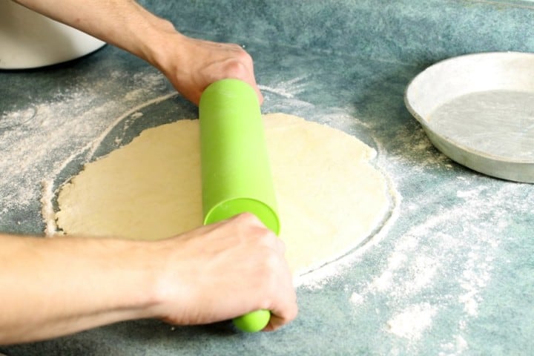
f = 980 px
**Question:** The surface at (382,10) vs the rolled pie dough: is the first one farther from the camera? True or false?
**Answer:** true

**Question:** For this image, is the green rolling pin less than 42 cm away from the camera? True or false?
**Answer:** false

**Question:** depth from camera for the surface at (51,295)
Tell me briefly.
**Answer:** 71.7 cm or so.

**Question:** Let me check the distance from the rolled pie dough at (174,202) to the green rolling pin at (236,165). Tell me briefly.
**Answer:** They're about 10.5 cm apart.

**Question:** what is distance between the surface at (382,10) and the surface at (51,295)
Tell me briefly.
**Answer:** Around 62.3 cm, point to point.

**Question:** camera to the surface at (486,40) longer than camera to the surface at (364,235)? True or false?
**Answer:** true

